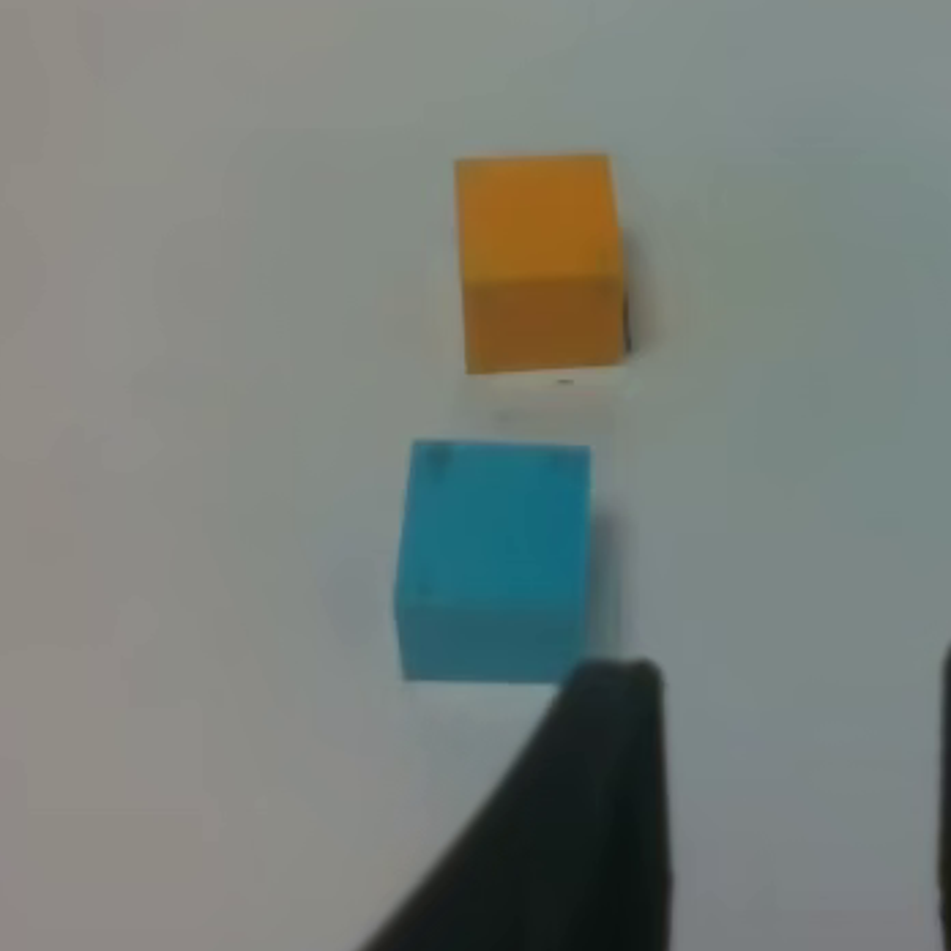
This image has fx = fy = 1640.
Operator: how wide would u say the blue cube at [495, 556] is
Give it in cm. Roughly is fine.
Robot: 4
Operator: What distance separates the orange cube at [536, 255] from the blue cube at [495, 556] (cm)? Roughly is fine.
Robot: 8
